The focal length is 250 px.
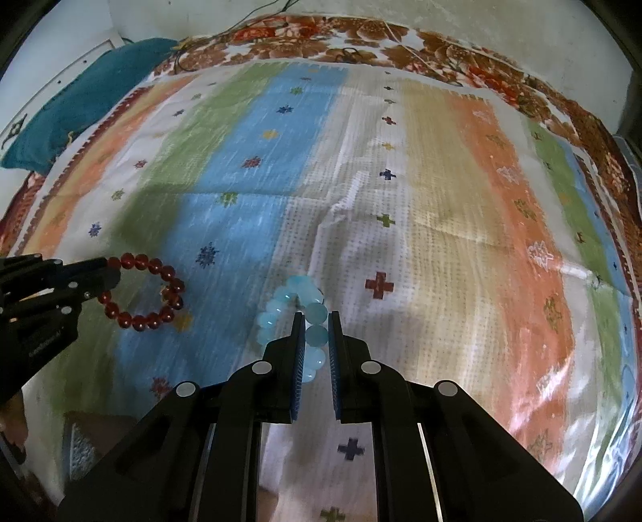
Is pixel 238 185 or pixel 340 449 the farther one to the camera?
pixel 238 185

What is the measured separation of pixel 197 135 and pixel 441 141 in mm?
324

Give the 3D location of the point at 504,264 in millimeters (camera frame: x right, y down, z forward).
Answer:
(169, 2, 181)

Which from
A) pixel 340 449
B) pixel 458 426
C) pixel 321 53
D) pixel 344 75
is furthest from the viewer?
pixel 321 53

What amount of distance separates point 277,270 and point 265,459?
0.14 metres

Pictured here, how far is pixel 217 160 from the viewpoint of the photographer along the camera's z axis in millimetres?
247

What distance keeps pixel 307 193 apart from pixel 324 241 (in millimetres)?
54

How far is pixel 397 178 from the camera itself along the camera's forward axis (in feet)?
0.73

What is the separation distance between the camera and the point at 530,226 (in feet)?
0.67

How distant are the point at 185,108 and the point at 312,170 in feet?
0.97

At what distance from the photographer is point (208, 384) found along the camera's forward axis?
0.473ft

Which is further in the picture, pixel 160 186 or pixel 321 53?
pixel 321 53

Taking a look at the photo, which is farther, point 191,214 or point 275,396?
point 191,214

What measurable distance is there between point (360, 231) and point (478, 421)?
16.2 centimetres

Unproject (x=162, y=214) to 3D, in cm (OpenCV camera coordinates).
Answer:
(-16.4, -5.0, 21.5)

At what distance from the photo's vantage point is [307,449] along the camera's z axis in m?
0.12

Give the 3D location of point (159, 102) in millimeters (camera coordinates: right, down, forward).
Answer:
(-333, -331, 349)

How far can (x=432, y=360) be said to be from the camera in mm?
148

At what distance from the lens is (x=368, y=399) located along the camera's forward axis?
0.229ft

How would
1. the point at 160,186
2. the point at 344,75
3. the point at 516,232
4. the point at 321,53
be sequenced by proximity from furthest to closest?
the point at 321,53, the point at 344,75, the point at 160,186, the point at 516,232

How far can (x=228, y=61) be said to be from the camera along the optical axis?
0.43 meters

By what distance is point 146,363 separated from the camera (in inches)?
5.81

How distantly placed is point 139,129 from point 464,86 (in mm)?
660
